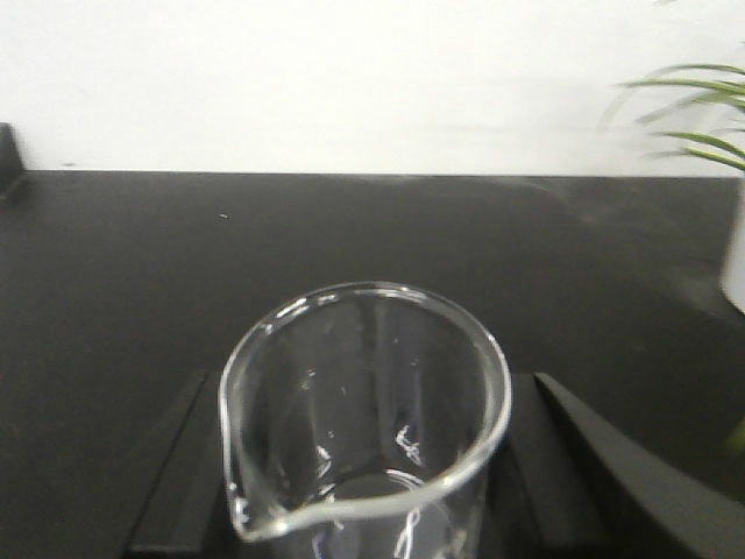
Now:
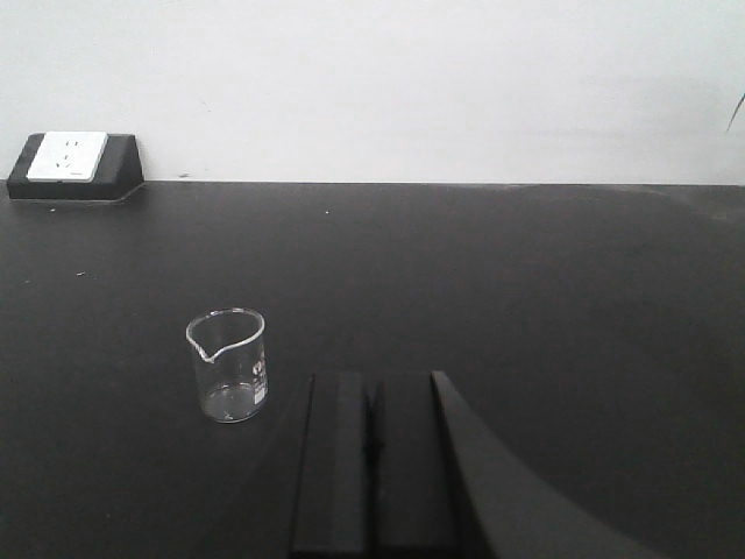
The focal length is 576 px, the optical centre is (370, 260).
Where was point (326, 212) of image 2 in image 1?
[223, 213]
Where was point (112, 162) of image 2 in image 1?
out of view
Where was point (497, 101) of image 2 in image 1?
[392, 97]
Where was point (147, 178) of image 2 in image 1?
[28, 168]
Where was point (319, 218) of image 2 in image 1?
[216, 221]
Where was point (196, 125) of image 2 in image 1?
[78, 113]
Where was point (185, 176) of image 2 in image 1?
[71, 165]
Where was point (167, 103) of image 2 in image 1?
[43, 90]
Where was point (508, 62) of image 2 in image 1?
[402, 60]
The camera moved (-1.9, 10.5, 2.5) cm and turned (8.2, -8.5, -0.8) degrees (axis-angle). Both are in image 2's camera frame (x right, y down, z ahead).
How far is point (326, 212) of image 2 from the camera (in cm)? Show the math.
Match in image 1: (223, 213)
Lens distortion: small
Without the rotation = (223, 213) rotated by (-8.2, 8.5, 0.8) degrees = (312, 294)
Parallax in y = 294 - 212 = 82 px
Pixels from centre = 294 - 260 = 34 px
Depth = (focal length · move down - pixels from centre · move ahead) / parallax = (576 · 10.5 - 34 · 2.5) / 82 = (6048 - 85) / 82 = 5963 / 82 = 72.7 cm
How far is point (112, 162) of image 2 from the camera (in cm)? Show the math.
Match in image 1: out of view, so can't triangulate
Depth by eye ≈ 77.2 cm
